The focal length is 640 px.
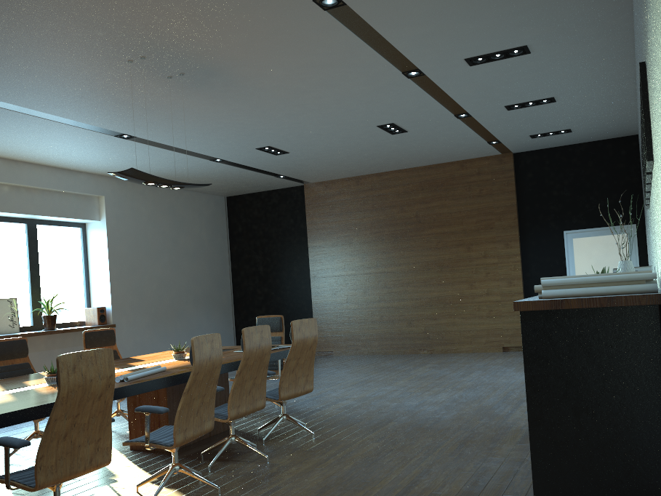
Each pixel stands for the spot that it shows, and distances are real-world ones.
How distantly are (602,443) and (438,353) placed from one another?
9173 mm

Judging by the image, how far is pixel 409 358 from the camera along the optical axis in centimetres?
1199

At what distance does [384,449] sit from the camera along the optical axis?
17.6 feet

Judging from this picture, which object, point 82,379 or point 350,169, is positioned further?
point 350,169

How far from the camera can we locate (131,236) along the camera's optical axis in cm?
1215

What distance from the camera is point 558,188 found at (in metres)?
11.8

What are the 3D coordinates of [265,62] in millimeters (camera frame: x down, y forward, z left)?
(-1867, 6597, 651)

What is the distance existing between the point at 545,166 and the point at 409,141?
2976 millimetres

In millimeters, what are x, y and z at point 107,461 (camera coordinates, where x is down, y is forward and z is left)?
(1313, 3924, 1369)

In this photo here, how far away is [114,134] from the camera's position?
8.94m

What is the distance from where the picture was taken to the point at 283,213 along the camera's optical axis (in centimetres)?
1430

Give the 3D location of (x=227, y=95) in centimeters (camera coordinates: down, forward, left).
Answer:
(-176, 759, 119)

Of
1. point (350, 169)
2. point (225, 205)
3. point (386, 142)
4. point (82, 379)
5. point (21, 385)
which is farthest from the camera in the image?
point (225, 205)

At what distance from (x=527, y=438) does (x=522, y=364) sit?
4885mm

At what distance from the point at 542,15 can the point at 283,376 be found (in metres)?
4.02

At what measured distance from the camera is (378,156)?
11.6 metres

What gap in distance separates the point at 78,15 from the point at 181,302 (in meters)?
8.53

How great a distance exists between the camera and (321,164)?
11.9 metres

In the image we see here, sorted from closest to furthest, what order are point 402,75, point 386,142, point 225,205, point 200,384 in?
1. point 200,384
2. point 402,75
3. point 386,142
4. point 225,205

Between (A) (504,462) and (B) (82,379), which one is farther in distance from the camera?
(A) (504,462)

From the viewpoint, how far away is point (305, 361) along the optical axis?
20.1 ft

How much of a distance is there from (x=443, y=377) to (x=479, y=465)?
4.59 metres

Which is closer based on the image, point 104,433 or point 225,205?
point 104,433
